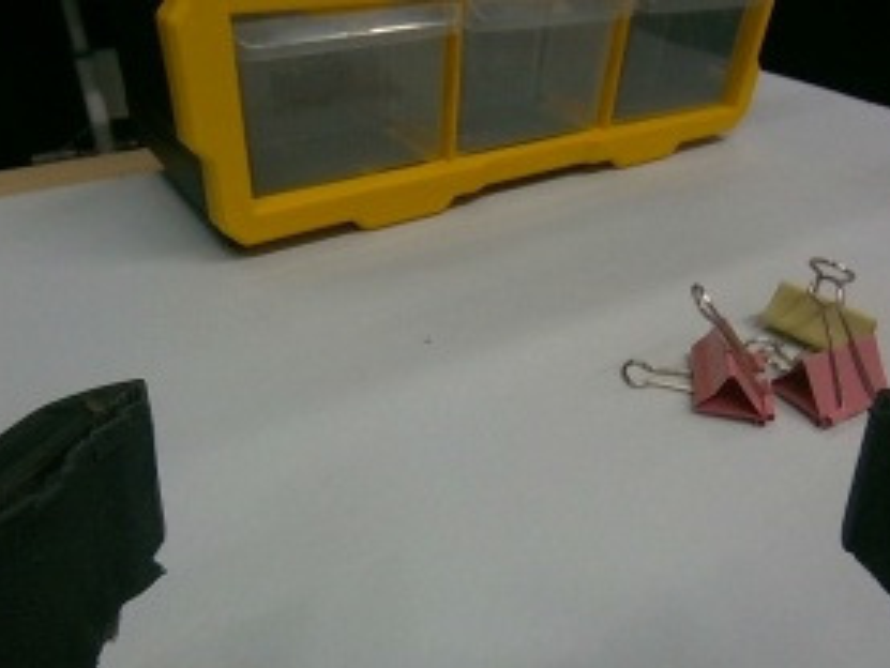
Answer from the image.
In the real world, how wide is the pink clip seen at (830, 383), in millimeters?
28 millimeters
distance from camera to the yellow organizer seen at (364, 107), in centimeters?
34.0 centimeters
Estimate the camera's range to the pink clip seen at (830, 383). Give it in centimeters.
26.3 centimeters
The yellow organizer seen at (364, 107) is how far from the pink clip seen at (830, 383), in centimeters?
24.1 centimeters
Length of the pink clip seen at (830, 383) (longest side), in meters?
0.040 meters
